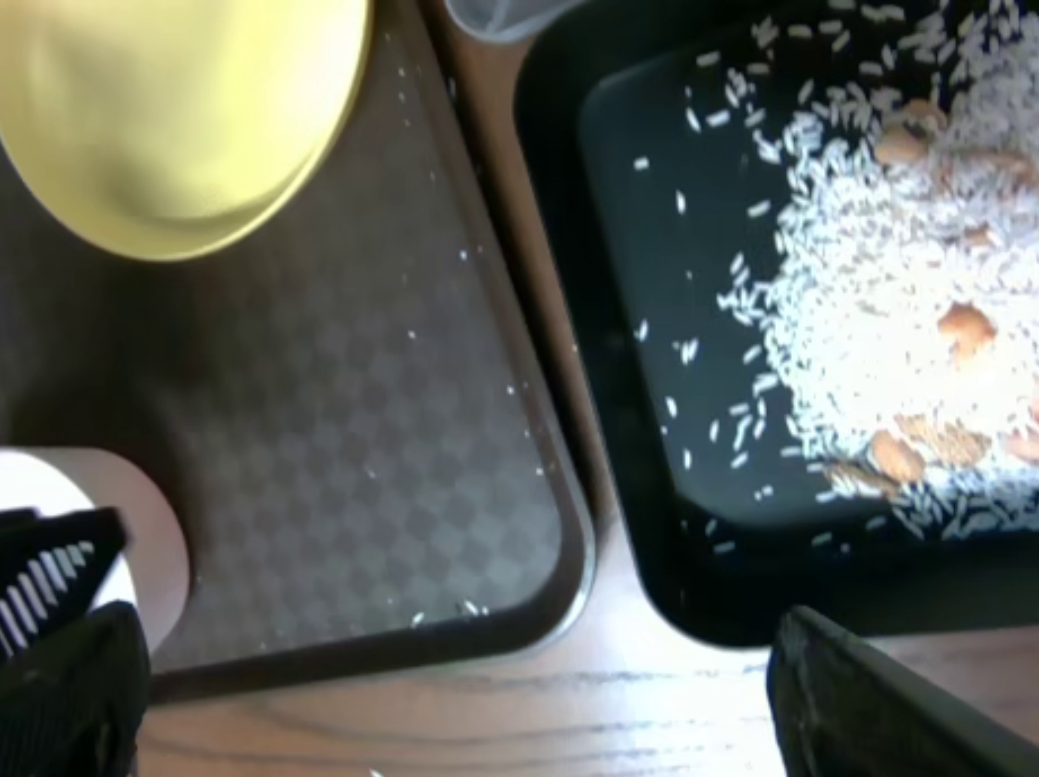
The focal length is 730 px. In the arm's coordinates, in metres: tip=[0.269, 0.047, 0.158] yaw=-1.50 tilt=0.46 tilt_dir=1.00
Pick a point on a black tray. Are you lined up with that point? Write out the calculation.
Black tray: pixel (638, 496)
Going straight down, the gripper lands at: (621, 446)
Gap right in the image: about 0.006 m
Gap up in the image: about -0.016 m
Image right, in the arm's axes = (cos(yaw), sin(yaw)) = (cos(-1.50), sin(-1.50)) = (0.071, -0.997)
Image up, in the arm's axes = (-sin(yaw), cos(yaw)) = (0.997, 0.071)
Move = gap right * image right + gap up * image up = 0.006 * (0.071, -0.997) + (-0.016) * (0.997, 0.071) = (-0.016, -0.007) m
Target = tip + move = (0.269, 0.047) + (-0.016, -0.007) = (0.253, 0.040) m
Distance to move = sqrt((-0.016)^2 + (-0.007)^2) = 0.017 m
Lined up (within 0.02 m)? 0.017 < 0.02, so yes
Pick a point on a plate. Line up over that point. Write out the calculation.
Plate: pixel (174, 113)
Going straight down, the gripper lands at: (621, 446)
Gap right in the image: about -0.185 m
Gap up in the image: about 0.117 m
Image right, in the arm's axes = (cos(yaw), sin(yaw)) = (cos(-1.50), sin(-1.50)) = (0.071, -0.997)
Image up, in the arm's axes = (-sin(yaw), cos(yaw)) = (0.997, 0.071)
Move = gap right * image right + gap up * image up = -0.185 * (0.071, -0.997) + 0.117 * (0.997, 0.071) = (0.104, 0.193) m
Target = tip + move = (0.269, 0.047) + (0.104, 0.193) = (0.373, 0.240) m
Distance to move = sqrt(0.104^2 + 0.193^2) = 0.219 m
Lined up before the move (within 0.02 m)? 0.219 >= 0.02, so no
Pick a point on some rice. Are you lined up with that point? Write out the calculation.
Rice: pixel (907, 316)
Going straight down, the gripper lands at: (621, 446)
Gap right in the image: about 0.078 m
Gap up in the image: about 0.042 m
Image right, in the arm's axes = (cos(yaw), sin(yaw)) = (cos(-1.50), sin(-1.50)) = (0.071, -0.997)
Image up, in the arm's axes = (-sin(yaw), cos(yaw)) = (0.997, 0.071)
Move = gap right * image right + gap up * image up = 0.078 * (0.071, -0.997) + 0.042 * (0.997, 0.071) = (0.047, -0.075) m
Target = tip + move = (0.269, 0.047) + (0.047, -0.075) = (0.316, -0.028) m
Distance to move = sqrt(0.047^2 + (-0.075)^2) = 0.089 m
Lined up (within 0.02 m)? 0.089 >= 0.02, so no
